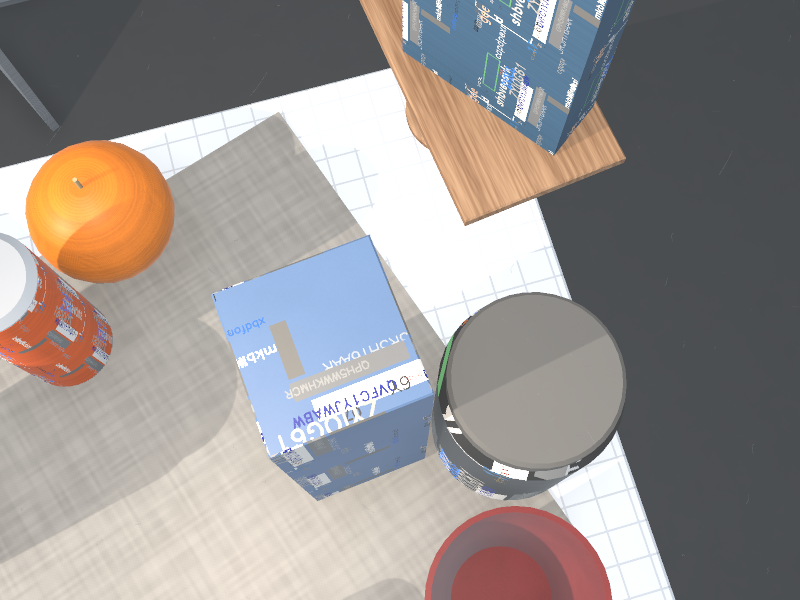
1. Which is closer: the point at x=401, y=43, the jar @ x=526, y=395?
The jar @ x=526, y=395 is closer to the camera.
2. Work out how far the box @ x=329, y=368 is from the camera's viewpoint. Measure in centimetres.
Roughly 37.7cm from the viewpoint.
3. Could you check which is nearer to the camera, the point at x=696, y=357 or the can @ x=48, y=321?
the can @ x=48, y=321
4. Out of the point at x=91, y=83 and the point at x=389, y=77, which is closer in?
The point at x=389, y=77.
5. Give me the direct distance from the can @ x=48, y=321 to the box @ x=329, y=368. Measure in centimetres.
Just about 19.1cm.
